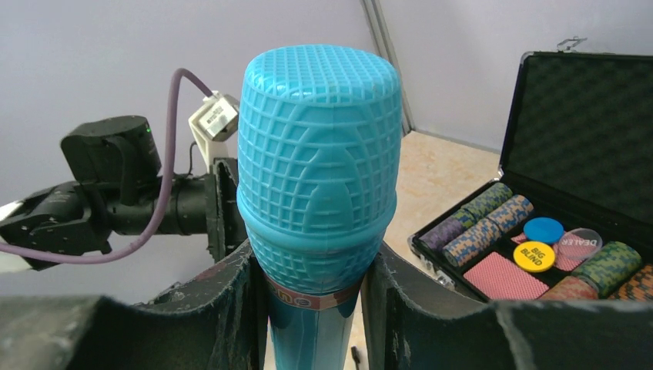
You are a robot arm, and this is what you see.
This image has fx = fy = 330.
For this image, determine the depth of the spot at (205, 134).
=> About 309 millimetres
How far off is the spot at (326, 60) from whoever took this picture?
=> About 80 millimetres
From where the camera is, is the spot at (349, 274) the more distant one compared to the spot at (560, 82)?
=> Nope
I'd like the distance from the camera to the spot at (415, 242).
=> About 550 millimetres
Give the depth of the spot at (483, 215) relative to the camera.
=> About 543 millimetres
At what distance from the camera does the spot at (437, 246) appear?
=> About 527 millimetres
